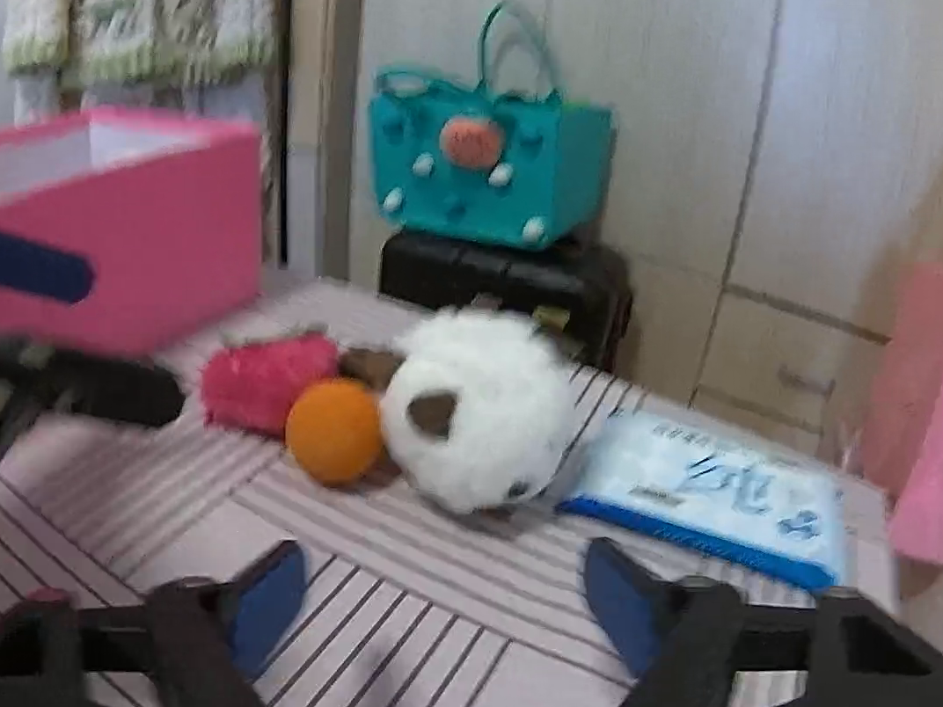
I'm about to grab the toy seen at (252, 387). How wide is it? 4.3 cm
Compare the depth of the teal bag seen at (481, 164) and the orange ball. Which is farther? The teal bag
